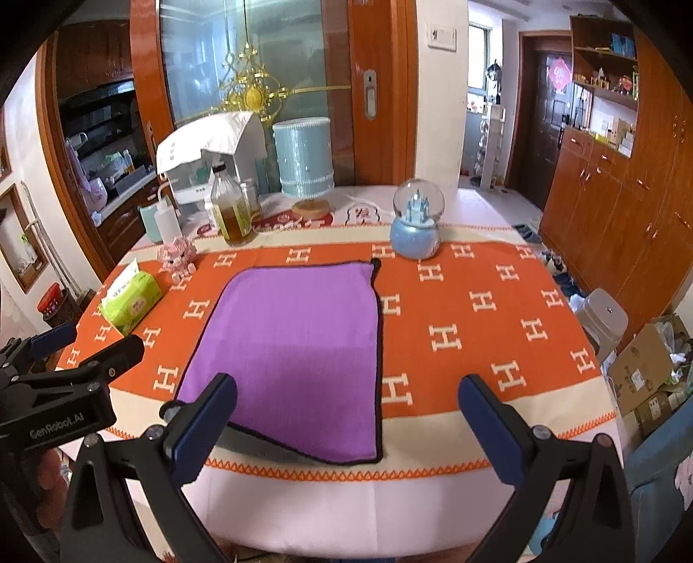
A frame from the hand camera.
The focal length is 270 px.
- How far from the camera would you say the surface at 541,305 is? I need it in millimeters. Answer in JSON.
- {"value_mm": 407}
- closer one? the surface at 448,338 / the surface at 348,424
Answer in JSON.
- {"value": "surface at 348,424"}
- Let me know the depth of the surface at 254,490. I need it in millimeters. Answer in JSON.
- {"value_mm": 235}
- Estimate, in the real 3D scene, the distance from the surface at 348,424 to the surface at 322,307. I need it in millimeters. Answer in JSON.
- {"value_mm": 194}
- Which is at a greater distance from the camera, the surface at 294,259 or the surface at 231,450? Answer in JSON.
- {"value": "surface at 294,259"}
